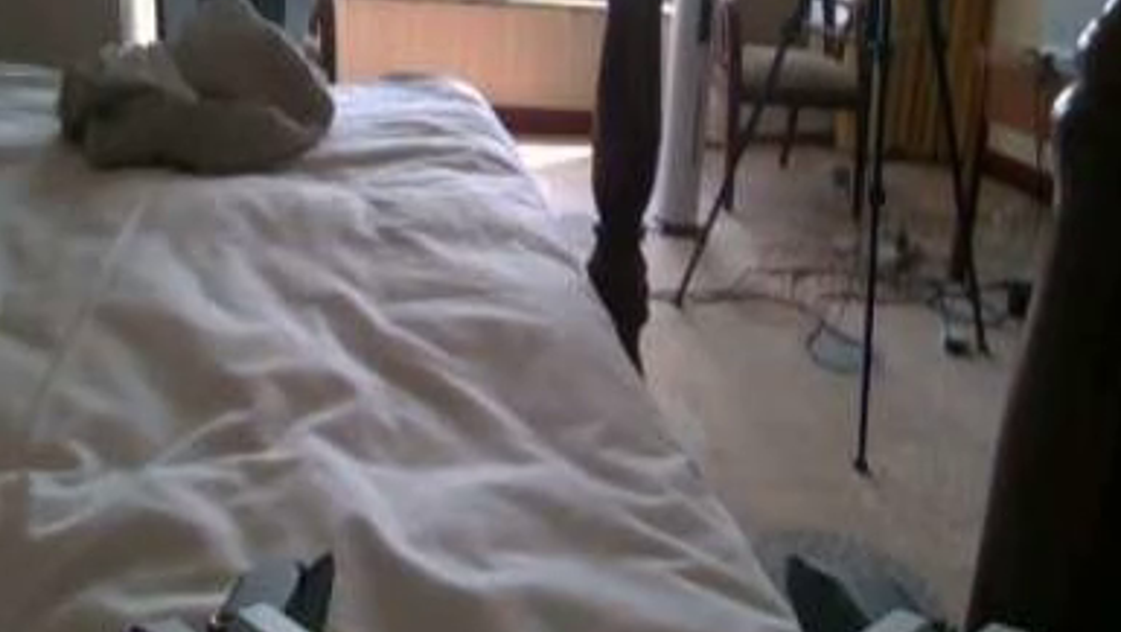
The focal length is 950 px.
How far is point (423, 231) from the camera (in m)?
0.932
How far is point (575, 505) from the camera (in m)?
0.534
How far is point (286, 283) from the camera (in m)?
0.800
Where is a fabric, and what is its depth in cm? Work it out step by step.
Position in the image: (176, 120)
Edge pixels: (89, 158), (298, 56)
Apparent span = √((298 - 89)² + (158 - 56)²) = 233 px
Physical span ≈ 28.7 cm
Depth = focal length · physical span / apparent span = 950 · 28.7 / 233 = 117.0 cm
